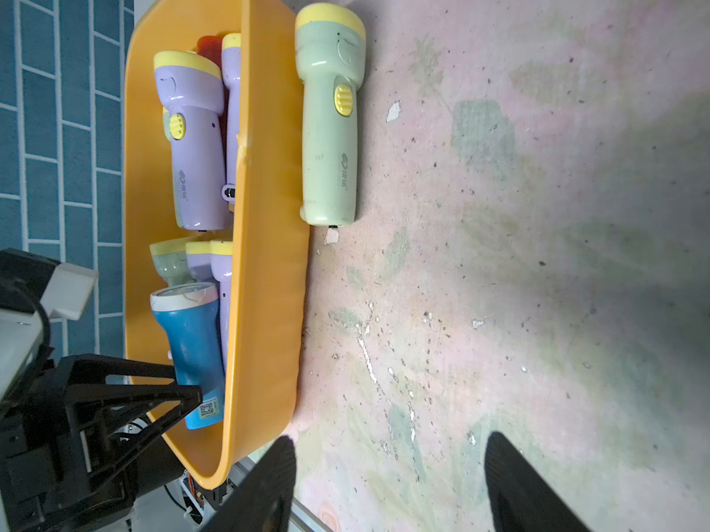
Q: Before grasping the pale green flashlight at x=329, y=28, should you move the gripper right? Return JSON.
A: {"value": false}
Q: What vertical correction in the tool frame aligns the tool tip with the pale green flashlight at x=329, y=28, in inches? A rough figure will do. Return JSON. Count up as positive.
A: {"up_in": 5}
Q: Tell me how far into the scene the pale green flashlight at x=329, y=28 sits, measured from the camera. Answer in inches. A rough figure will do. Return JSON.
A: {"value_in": 7}
